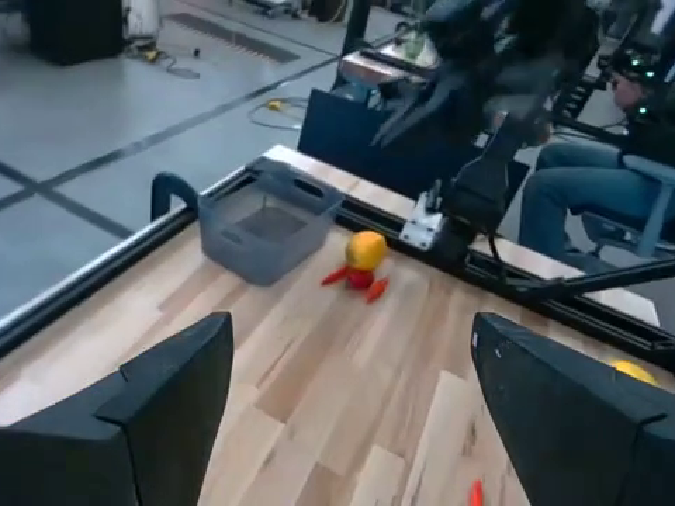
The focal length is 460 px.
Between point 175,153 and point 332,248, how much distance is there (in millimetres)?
2144

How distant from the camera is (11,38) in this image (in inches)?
128.47

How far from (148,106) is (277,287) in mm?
2803

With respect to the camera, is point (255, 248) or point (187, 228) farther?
point (187, 228)

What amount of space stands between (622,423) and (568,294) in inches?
27.75

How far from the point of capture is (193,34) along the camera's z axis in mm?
4324

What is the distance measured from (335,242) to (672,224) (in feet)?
4.890

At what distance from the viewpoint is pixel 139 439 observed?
6.0 centimetres

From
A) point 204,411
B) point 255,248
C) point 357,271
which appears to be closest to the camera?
point 204,411

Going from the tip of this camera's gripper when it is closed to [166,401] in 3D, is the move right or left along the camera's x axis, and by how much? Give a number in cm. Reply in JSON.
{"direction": "left", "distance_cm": 3.1}

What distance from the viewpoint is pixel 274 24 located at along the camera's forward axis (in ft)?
17.144

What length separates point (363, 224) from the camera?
2.520 feet

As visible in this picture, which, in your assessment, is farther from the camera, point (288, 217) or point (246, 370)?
point (288, 217)

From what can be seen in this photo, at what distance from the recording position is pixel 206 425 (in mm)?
86

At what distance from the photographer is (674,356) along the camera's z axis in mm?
676

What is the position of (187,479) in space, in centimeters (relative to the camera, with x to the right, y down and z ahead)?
(-2.6, 4.0, 7.7)

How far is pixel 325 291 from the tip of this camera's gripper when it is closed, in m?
0.529

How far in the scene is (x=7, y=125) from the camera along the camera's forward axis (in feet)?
7.747

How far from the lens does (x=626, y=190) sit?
162.0 centimetres

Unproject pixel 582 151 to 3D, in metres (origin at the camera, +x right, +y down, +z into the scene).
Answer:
(0.900, -0.375, 1.709)

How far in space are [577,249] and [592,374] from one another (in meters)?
1.970

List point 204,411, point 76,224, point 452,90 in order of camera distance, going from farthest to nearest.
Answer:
1. point 76,224
2. point 452,90
3. point 204,411

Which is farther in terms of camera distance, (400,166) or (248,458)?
(400,166)

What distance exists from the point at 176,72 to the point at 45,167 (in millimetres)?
1701

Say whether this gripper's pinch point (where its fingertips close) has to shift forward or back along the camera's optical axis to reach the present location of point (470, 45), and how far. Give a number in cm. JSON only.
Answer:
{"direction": "forward", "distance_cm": 27.7}

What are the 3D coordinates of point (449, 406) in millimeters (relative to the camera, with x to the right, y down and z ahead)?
(129, 179, 533)

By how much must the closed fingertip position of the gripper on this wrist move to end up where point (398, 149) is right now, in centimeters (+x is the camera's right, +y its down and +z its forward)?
(4.7, -10.8, 28.3)
